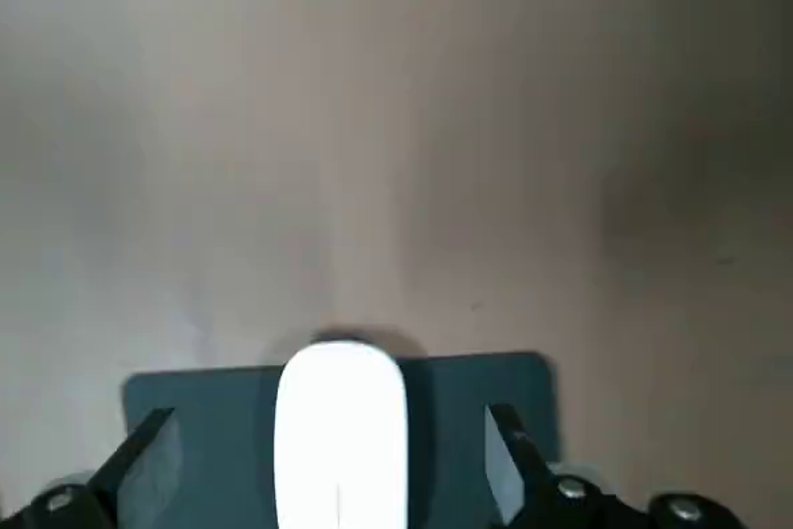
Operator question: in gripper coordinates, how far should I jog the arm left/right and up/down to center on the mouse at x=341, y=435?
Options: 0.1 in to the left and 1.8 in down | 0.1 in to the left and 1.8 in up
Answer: 0.1 in to the left and 1.8 in down
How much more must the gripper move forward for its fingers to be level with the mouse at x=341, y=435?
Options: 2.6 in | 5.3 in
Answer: 2.6 in
